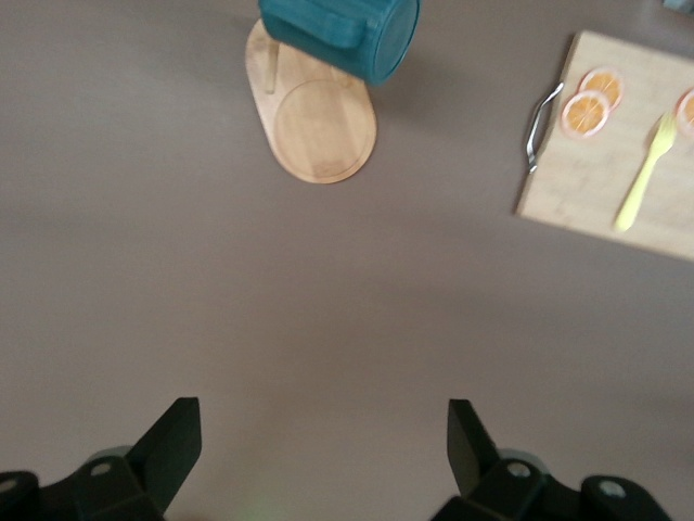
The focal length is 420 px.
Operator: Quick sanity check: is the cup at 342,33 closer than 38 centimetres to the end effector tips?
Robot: Yes
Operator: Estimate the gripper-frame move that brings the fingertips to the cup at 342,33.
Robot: 0.4 centimetres to the right; 22.0 centimetres up; 16.3 centimetres forward
